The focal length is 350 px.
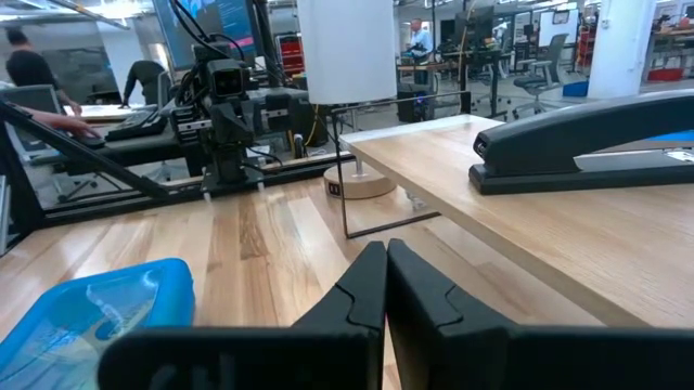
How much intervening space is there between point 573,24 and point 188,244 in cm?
452.3

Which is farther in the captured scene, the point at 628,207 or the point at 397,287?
the point at 628,207

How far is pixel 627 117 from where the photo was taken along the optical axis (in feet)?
0.749

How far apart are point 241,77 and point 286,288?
33.0cm

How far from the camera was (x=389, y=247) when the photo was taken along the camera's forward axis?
10.0 cm

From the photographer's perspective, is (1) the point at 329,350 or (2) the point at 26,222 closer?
(1) the point at 329,350

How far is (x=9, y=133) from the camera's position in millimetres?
582

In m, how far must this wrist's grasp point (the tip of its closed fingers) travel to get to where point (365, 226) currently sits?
0.386

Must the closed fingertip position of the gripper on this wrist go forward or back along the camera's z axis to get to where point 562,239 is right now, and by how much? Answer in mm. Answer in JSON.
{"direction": "forward", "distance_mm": 75}

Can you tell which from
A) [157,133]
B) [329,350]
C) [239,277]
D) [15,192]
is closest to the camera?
[329,350]

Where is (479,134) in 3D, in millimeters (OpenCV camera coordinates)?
(90, -43, 244)

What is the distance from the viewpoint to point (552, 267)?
0.547 ft

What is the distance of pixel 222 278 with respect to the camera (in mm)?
405

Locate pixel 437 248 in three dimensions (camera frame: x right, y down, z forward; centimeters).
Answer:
(10.6, 6.2, 42.7)

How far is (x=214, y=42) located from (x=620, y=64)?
14.588 feet

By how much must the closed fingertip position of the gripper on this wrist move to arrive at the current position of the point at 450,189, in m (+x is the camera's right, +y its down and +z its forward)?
(0.062, -0.024, 0.145)

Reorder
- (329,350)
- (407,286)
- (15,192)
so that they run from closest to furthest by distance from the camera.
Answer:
1. (329,350)
2. (407,286)
3. (15,192)

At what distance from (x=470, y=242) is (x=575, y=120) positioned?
0.230 m

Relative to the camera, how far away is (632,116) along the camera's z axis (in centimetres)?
22.8

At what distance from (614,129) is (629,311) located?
14.6 cm

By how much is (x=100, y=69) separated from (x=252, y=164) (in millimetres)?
3443

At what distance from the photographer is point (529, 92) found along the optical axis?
12.633ft

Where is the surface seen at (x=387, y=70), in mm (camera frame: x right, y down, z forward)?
(68, -225, 626)

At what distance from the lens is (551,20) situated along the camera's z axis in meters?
3.657

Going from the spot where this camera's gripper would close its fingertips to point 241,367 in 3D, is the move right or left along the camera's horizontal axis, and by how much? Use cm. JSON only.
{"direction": "left", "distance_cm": 2.2}

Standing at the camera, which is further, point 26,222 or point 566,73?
point 566,73

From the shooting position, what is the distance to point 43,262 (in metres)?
0.480
